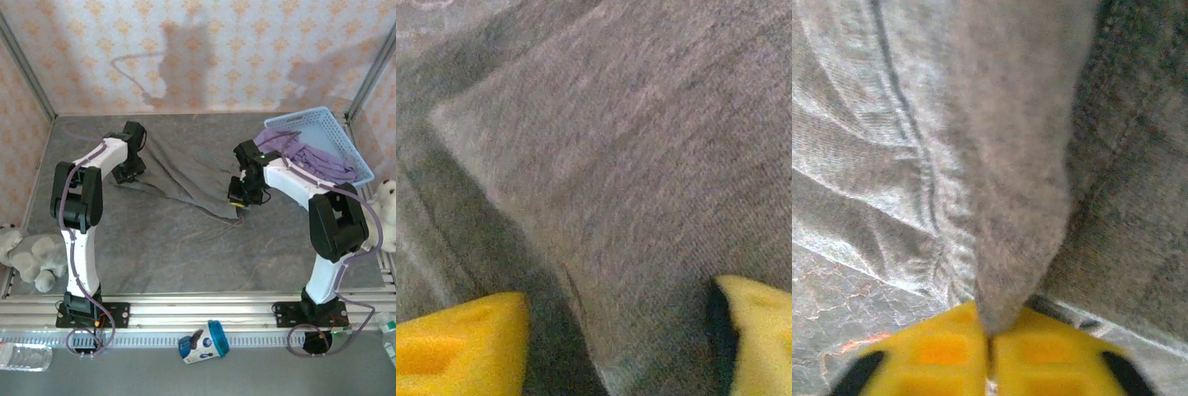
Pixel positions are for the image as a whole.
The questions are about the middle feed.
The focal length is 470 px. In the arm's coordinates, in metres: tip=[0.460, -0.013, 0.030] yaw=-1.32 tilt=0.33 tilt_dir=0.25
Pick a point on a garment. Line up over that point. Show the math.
Garment: pixel (772, 104)
Where the gripper would land: (617, 273)
Error right in the image ≈ 0.033 m
Error up in the image ≈ 0.038 m
Image right, in the arm's axes = (cos(yaw), sin(yaw)) = (cos(-1.32), sin(-1.32)) = (0.248, -0.969)
Image up, in the arm's axes = (-sin(yaw), cos(yaw)) = (0.969, 0.248)
Move = error right × image right + error up × image up = 0.033 × (0.248, -0.969) + 0.038 × (0.969, 0.248) = (0.045, -0.023) m
Goal = tip + move = (0.460, -0.013) + (0.045, -0.023) = (0.505, -0.036) m
Distance to move = √(0.045² + (-0.023)²) = 0.051 m
Lined up before moving (within 0.02 m)? 0.051 ≥ 0.02, so no
